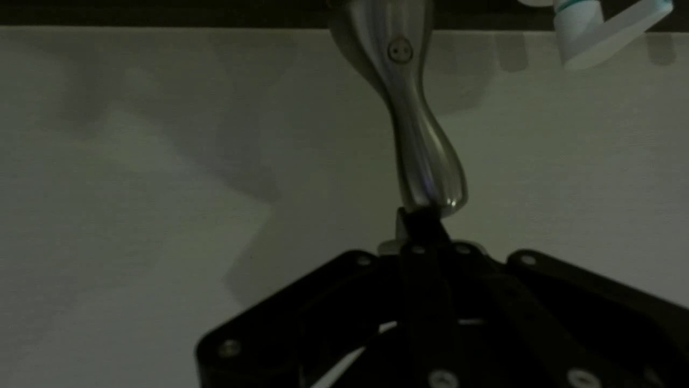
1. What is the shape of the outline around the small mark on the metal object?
Round
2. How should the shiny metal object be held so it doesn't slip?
Grip its narrow part firmly
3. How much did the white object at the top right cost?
Can't tell from the photo
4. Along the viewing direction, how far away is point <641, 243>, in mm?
Looks like 305 millimeters.
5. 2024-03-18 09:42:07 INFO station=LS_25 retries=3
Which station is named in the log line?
LS_25
